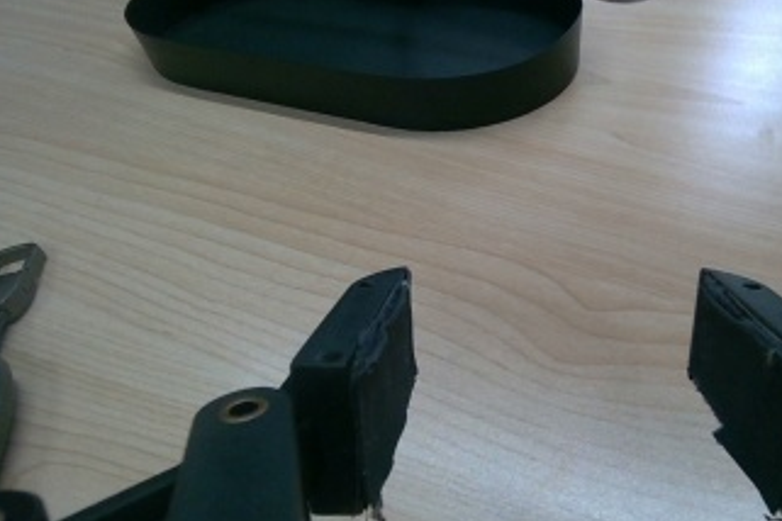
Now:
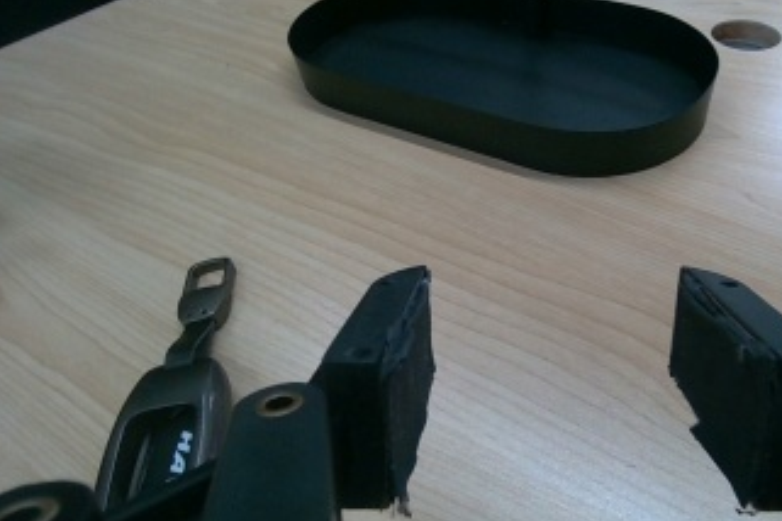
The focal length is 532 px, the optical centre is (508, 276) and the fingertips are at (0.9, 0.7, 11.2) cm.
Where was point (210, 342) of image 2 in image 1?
[3, 336]
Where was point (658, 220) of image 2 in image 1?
[524, 165]
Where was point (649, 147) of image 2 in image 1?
[517, 92]
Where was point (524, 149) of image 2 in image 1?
[386, 107]
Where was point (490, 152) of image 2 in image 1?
[350, 114]
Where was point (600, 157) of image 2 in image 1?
[465, 106]
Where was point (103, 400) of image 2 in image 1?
out of view
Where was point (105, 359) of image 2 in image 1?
out of view
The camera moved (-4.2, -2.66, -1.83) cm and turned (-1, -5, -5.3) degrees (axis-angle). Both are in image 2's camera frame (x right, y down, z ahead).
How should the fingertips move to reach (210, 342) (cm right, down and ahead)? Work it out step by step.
Match in image 1: (3, 336)
Lens distortion: small
With the camera's turn undone = (3, 336) rotated by (1, 5, 5.3) degrees = (82, 281)
Disparity in x = 82 - 210 = -128 px
Pixels from centre = 82 - 508 = -426 px
Depth = (focal length * move right - pixels from centre * move ahead) / disparity = (532 * (-4.2) - (-426) * (-1.83)) / (-128) = (-2234.4 - 779.58) / (-128) = -3013.98 / (-128) = 23.5 cm
Right of the camera = (x - centre x) * depth / focal length = (210 - 508) * 23.5 / 532 = -13.2 cm
Down from the camera = (y - centre y) * depth / focal length = (342 - 276) * 23.5 / 532 = 2.9 cm
Offset = (right, down, depth) - fingertips = (-13.2, 2.9, 23.5) - (0.9, 0.7, 11.2) = (-14.1, 2.2, 12.3) cm
Would closing now pinch that exact spot? no
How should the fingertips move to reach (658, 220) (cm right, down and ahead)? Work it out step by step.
Match in image 1: (524, 165)
Lens distortion: small
With the camera's turn undone = (524, 165) rotated by (1, 5, 5.3) degrees = (582, 159)
Disparity in x = 582 - 658 = -76 px
Pixels from centre = 582 - 508 = 74 px
Depth = (focal length * move right - pixels from centre * move ahead) / disparity = (532 * (-4.2) - 74 * (-1.83)) / (-76) = (-2234.4 - (-135.42)) / (-76) = -2098.98 / (-76) = 27.6 cm
Right of the camera: about 7.9 cm
Down from the camera: about -3.0 cm
Offset = (right, down, depth) - fingertips = (7.9, -3.0, 27.6) - (0.9, 0.7, 11.2) = (7.0, -3.7, 16.4) cm
Would closing now pinch that exact spot? no
